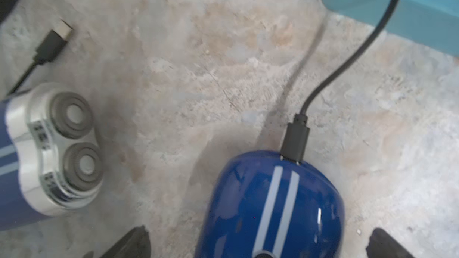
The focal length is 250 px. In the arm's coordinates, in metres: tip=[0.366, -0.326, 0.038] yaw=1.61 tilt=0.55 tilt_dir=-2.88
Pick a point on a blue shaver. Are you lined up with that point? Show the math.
Blue shaver: at (271, 208)
Where the gripper would land: (258, 237)
Error right in the image ~ 0.007 m
Error up in the image ~ 0.014 m
Image right, in the arm's axes = (cos(yaw), sin(yaw)) = (cos(1.61), sin(1.61)) = (-0.039, 0.999)
Image up, in the arm's axes = (-sin(yaw), cos(yaw)) = (-0.999, -0.039)
Move = error right * image right + error up * image up = 0.007 * (-0.039, 0.999) + 0.014 * (-0.999, -0.039) = (-0.014, 0.006) m
New position = tip + move = (0.366, -0.326) + (-0.014, 0.006) = (0.352, -0.320) m
Length of the move = sqrt((-0.014)**2 + 0.006**2) = 0.015 m
Lined up (within 0.02 m)? 0.015 < 0.02, so yes
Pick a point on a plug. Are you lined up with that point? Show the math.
Plug: at (295, 139)
Where the gripper would land: (258, 237)
Error right in the image ~ 0.014 m
Error up in the image ~ 0.034 m
Image right, in the arm's axes = (cos(yaw), sin(yaw)) = (cos(1.61), sin(1.61)) = (-0.039, 0.999)
Image up, in the arm's axes = (-sin(yaw), cos(yaw)) = (-0.999, -0.039)
Move = error right * image right + error up * image up = 0.014 * (-0.039, 0.999) + 0.034 * (-0.999, -0.039) = (-0.035, 0.013) m
New position = tip + move = (0.366, -0.326) + (-0.035, 0.013) = (0.331, -0.313) m
Length of the move = sqrt((-0.035)**2 + 0.013**2) = 0.037 m
Lined up (within 0.02 m)? 0.037 >= 0.02, so no
